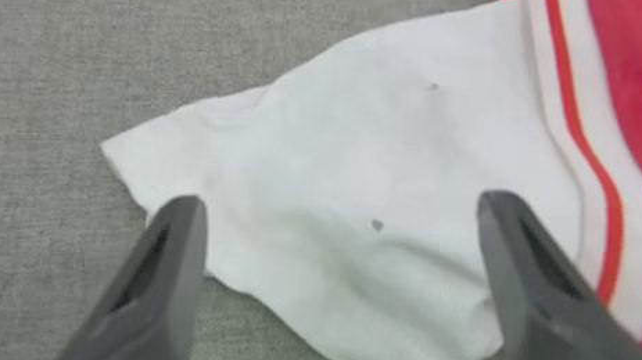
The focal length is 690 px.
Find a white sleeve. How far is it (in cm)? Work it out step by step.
Location: (341, 162)
Opposite edges: (221, 279), (553, 143)
Apparent size = sqrt((553 - 221)**2 + (279 - 143)**2) = 359 px
True size ~ 8.8 cm
Distance from the camera = focal length * true size / apparent size = 690 * 8.8 / 359 = 16.9 cm
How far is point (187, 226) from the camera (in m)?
0.092
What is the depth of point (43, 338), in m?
0.163
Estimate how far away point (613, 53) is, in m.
0.179
